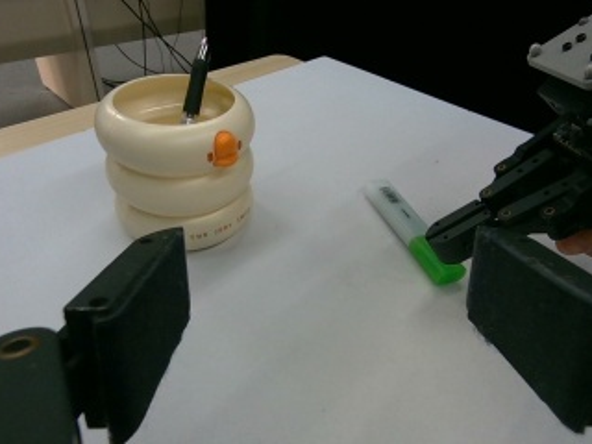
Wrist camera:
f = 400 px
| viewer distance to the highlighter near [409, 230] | 12.1 inches. |
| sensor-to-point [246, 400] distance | 8.3 inches. |
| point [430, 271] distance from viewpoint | 11.2 inches. |
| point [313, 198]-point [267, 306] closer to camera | Point [267, 306]. |
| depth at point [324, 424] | 8.1 inches. |
